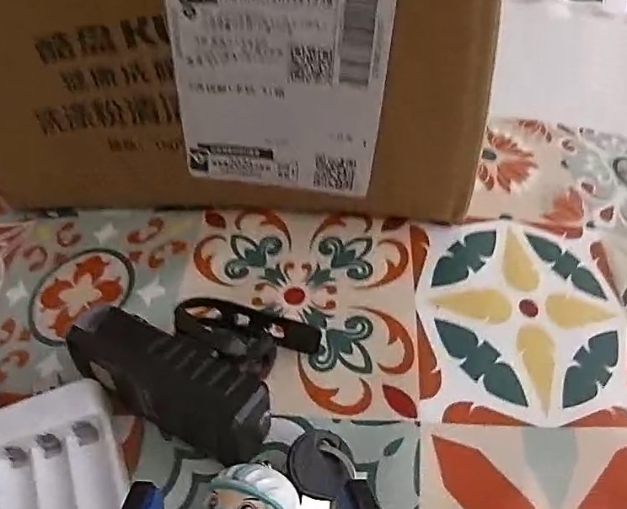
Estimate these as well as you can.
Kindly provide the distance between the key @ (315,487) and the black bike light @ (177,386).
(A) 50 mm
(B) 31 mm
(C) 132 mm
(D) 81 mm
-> A
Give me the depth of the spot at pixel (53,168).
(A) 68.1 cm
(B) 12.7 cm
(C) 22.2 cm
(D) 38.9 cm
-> C
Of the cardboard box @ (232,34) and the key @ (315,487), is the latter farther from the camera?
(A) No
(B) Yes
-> A
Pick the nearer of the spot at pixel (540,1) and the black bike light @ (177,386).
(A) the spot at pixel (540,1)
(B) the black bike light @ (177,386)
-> B
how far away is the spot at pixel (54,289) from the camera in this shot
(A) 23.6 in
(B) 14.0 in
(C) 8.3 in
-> C
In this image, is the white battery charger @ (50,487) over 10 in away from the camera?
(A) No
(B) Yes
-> A
